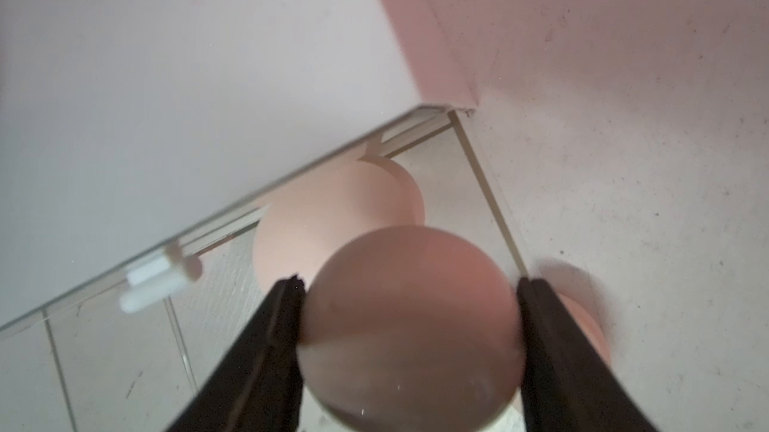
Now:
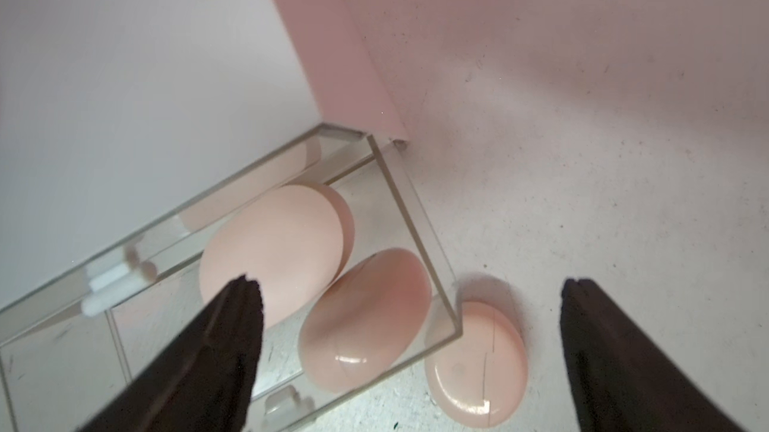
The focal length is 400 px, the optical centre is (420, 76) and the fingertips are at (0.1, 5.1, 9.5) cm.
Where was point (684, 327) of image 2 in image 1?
out of view
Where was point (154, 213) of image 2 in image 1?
[196, 214]
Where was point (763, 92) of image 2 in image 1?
out of view
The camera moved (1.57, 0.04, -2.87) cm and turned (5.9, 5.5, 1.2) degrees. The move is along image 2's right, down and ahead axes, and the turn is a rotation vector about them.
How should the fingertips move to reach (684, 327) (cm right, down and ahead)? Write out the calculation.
In image 1: out of view, so can't triangulate
Estimated depth ≈ 19.7 cm
Right of the camera ≈ 13.1 cm
Down from the camera ≈ 11.6 cm
From the fingertips = (right, down, depth) − fingertips = (13.1, 11.6, 19.7) − (0.1, 5.1, 9.5) = (13.0, 6.5, 10.2) cm
Between the fingers? no
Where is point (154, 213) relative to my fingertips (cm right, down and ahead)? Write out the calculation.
In image 1: (196, 214)
Lens distortion: small
With the camera's turn undone = (196, 214) rotated by (-5.9, -5.5, -1.2) degrees = (135, 278)
Shift in y = 278 − 213 = 65 px
Pixels from centre = 278 − 76 = 202 px
Depth = (focal length × move down − pixels from centre × move ahead) ÷ shift = (400 × 0.04 − 202 × (-2.87)) ÷ 65 = (16 − (-579.74)) ÷ 65 = 595.74 ÷ 65 = 9.2 cm
Right of the camera ≈ -6.1 cm
Down from the camera ≈ 2.9 cm
From the fingertips = (right, down, depth) − fingertips = (-6.1, 2.9, 9.2) − (0.1, 5.1, 9.5) = (-6.2, -2.2, -0.3) cm
Between the fingers? no
